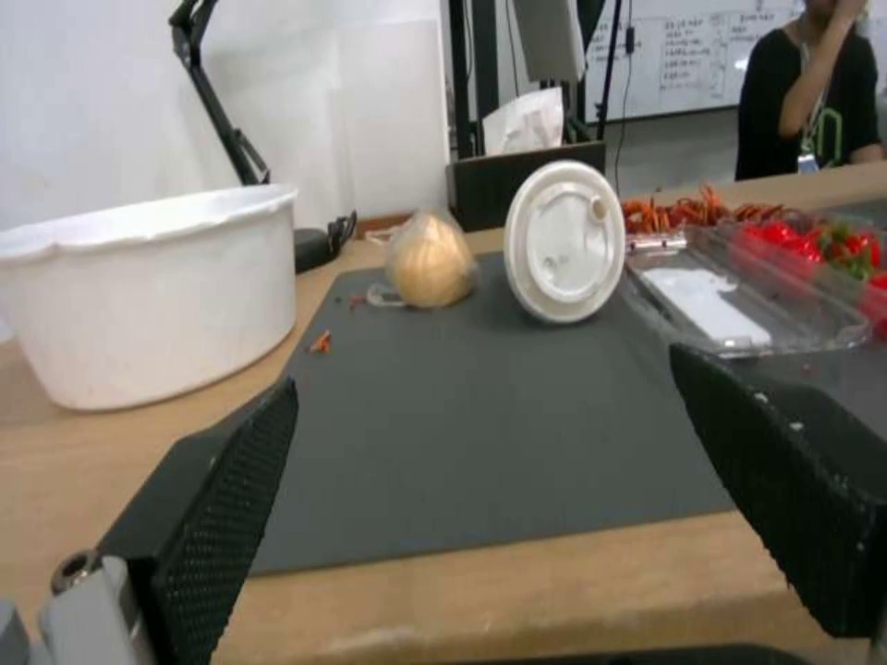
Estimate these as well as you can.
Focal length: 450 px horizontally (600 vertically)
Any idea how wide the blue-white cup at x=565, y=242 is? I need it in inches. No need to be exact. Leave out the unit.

3

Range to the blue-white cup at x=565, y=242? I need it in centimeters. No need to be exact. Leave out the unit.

32

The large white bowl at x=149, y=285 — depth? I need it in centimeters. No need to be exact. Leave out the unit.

28

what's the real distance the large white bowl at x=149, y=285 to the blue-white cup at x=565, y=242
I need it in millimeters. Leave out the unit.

278

